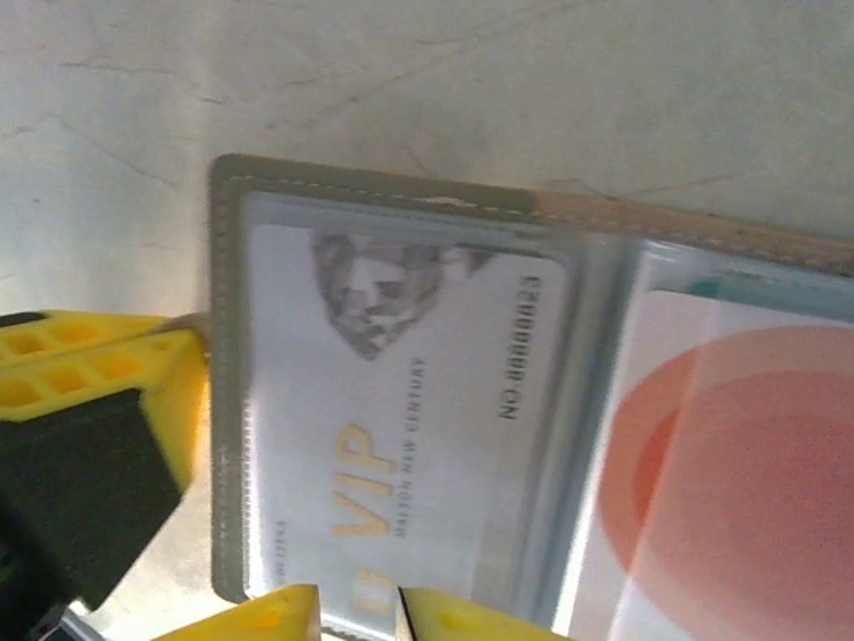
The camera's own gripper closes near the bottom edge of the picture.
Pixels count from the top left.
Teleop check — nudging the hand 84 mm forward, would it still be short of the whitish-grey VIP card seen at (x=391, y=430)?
no

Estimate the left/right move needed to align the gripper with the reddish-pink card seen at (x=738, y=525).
2 in right

